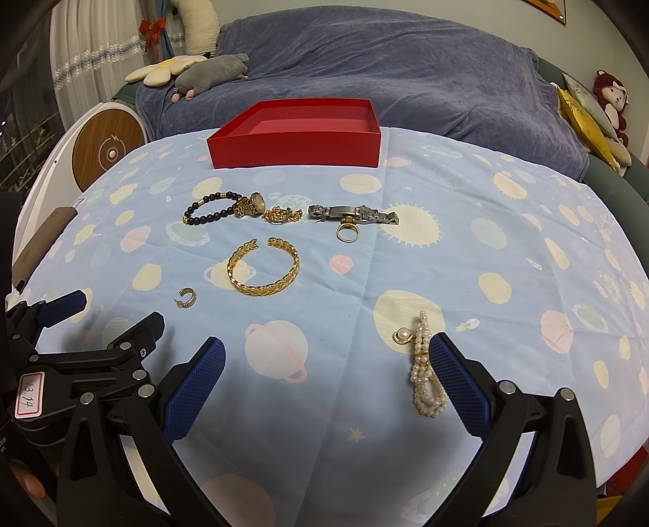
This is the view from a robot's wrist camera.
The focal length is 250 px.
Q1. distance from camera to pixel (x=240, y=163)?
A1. Pixel (x=240, y=163) lies at roughly 0.320 metres from the camera.

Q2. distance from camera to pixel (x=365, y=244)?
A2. Pixel (x=365, y=244) lies at roughly 0.216 metres from the camera.

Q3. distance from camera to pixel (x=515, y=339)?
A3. Pixel (x=515, y=339) lies at roughly 0.146 metres from the camera.

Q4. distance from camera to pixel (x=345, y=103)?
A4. Pixel (x=345, y=103) lies at roughly 0.439 metres from the camera.

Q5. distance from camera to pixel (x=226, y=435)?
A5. Pixel (x=226, y=435) lies at roughly 0.113 metres from the camera.

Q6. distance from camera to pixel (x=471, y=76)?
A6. Pixel (x=471, y=76) lies at roughly 0.838 metres from the camera.

